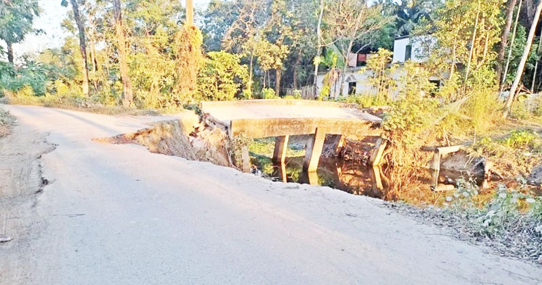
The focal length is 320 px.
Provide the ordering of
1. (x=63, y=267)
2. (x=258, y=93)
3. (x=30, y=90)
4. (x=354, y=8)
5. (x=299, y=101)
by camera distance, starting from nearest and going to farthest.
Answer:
(x=63, y=267)
(x=299, y=101)
(x=30, y=90)
(x=354, y=8)
(x=258, y=93)

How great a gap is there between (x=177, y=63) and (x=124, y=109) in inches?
121

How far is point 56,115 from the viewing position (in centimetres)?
910

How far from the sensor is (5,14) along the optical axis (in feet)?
47.8

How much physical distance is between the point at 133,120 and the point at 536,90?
1765cm

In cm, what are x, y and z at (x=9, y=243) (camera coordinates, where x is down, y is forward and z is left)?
(73, 230, 189)

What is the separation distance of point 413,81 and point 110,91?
500 inches

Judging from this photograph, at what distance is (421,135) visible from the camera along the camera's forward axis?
36.6ft

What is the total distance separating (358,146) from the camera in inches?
480

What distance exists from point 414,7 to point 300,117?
21379mm

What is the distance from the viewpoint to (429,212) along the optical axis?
3.35 meters

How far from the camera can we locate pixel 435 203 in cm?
651

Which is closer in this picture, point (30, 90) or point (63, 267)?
point (63, 267)

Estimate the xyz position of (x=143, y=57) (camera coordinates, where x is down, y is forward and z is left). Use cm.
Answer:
(-346, 1293, 519)

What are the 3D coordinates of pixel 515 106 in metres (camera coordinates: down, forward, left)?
(-1.50, 13.12, -10.07)

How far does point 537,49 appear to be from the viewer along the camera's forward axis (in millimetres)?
14289

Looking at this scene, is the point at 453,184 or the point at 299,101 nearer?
the point at 453,184

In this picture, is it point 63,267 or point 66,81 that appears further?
point 66,81

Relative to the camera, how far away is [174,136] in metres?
7.54

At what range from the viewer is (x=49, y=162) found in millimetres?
4449

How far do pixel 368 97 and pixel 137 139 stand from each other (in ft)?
35.2

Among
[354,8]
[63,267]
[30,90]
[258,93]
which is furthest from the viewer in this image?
[258,93]

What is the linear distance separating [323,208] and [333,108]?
8.99 m
